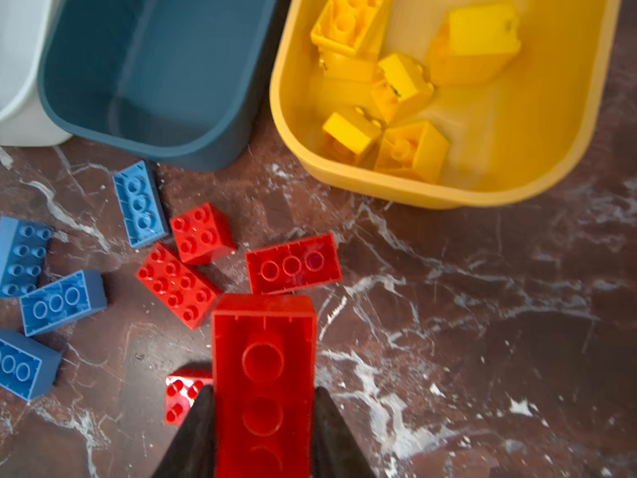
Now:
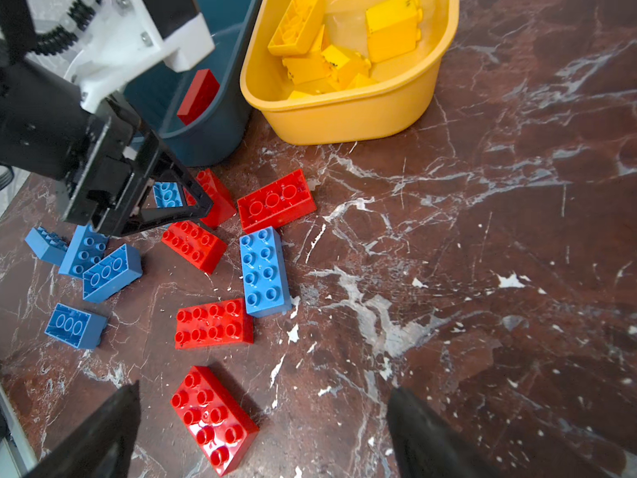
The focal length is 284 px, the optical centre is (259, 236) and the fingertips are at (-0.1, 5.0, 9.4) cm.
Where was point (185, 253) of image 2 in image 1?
[172, 305]
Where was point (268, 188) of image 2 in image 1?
[287, 249]
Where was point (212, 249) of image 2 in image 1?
[208, 307]
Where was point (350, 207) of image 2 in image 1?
[377, 284]
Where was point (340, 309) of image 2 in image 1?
[352, 400]
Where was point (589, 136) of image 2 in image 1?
[631, 273]
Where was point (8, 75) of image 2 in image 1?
out of view
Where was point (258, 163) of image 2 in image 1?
[266, 186]
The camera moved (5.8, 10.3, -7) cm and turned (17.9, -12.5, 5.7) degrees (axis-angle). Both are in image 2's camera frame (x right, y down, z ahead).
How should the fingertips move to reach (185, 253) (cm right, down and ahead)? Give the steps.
Match in image 1: (172, 305)
Lens distortion: small
Without the rotation = (172, 305) rotated by (-17.9, 12.5, -5.7) degrees = (242, 412)
Disparity in y = 412 - 253 = 159 px
Pixels from centre = 412 - 236 = 176 px
Depth = (focal length * move down - pixels from centre * move ahead) / disparity = (284 * 10.3 - 176 * (-7)) / 159 = (2925.2 - (-1232)) / 159 = 4157.2 / 159 = 26.1 cm
Right of the camera ~ -6.8 cm
Down from the camera ~ 1.4 cm
From the fingertips = (right, down, depth) - fingertips = (-6.8, 1.4, 26.1) - (-0.1, 5.0, 9.4) = (-6.7, -3.6, 16.7) cm
Is that point where the fingertips would close? no
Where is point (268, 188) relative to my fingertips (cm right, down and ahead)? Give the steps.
Match in image 1: (287, 249)
Lens distortion: small
Without the rotation = (287, 249) rotated by (-17.9, 12.5, -5.7) degrees = (363, 339)
Disparity in y = 339 - 188 = 151 px
Pixels from centre = 339 - 236 = 103 px
Depth = (focal length * move down - pixels from centre * move ahead) / disparity = (284 * 10.3 - 103 * (-7)) / 151 = (2925.2 - (-721)) / 151 = 3646.2 / 151 = 24.1 cm
Right of the camera ~ 0.8 cm
Down from the camera ~ -3.8 cm
From the fingertips = (right, down, depth) - fingertips = (0.8, -3.8, 24.1) - (-0.1, 5.0, 9.4) = (0.9, -8.8, 14.7) cm
Is that point where the fingertips would close? no
